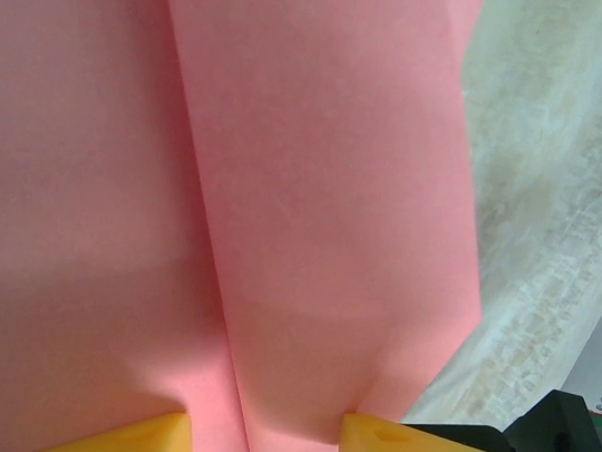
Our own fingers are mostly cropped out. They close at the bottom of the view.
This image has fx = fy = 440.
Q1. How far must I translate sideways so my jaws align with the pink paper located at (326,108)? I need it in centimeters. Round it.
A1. 1 cm to the right

